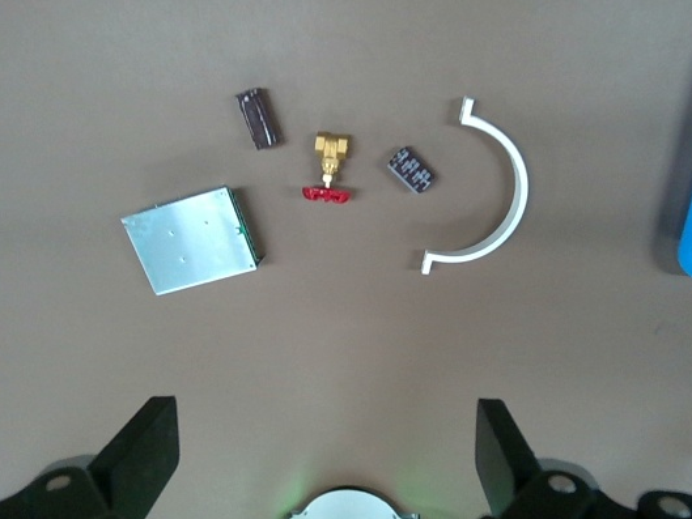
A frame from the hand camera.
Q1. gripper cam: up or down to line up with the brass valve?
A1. Up

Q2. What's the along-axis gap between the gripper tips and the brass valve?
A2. Approx. 38.8 centimetres

